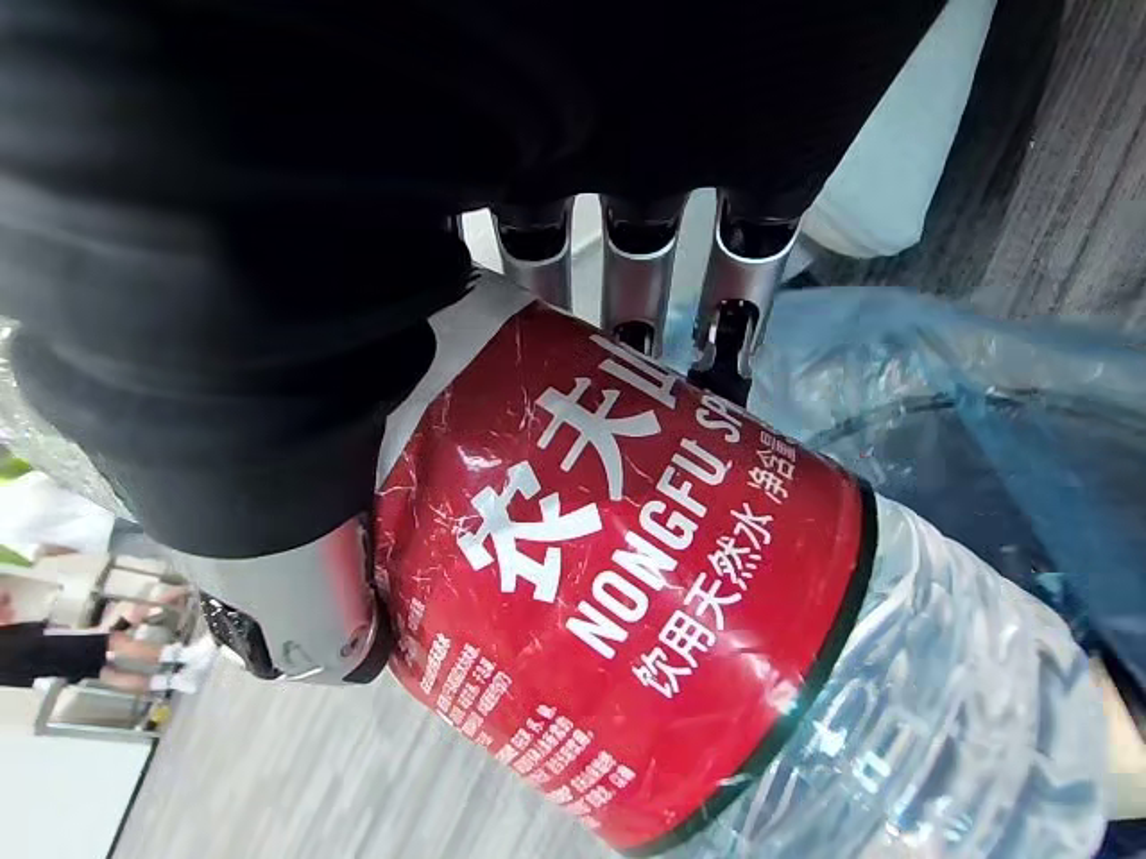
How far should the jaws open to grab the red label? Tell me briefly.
65 mm, roughly.
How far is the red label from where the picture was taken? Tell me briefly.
Depth: 74 mm.
